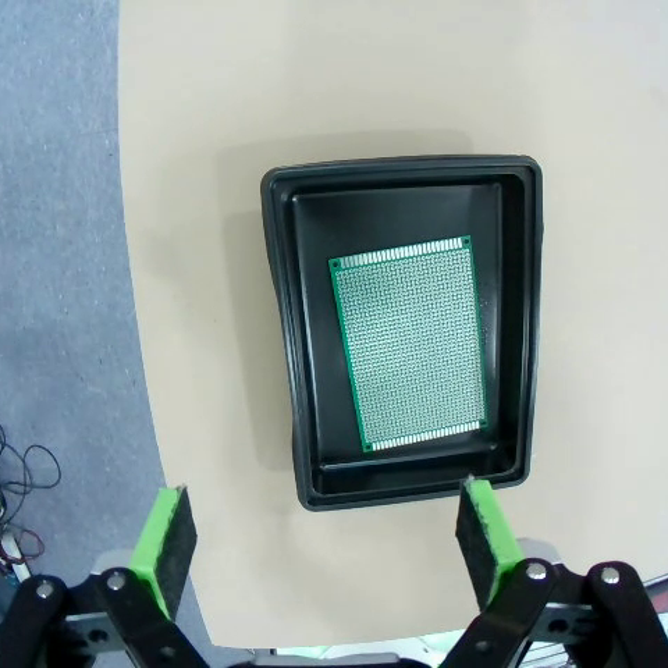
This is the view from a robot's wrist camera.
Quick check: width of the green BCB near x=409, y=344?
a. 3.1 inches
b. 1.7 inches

a

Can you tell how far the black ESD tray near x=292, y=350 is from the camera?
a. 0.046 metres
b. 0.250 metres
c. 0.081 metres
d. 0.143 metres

b

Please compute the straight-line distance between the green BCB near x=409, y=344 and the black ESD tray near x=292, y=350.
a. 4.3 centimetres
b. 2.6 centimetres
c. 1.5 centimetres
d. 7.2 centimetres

d

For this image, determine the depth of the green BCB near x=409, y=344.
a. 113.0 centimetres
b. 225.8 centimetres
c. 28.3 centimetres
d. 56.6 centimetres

c

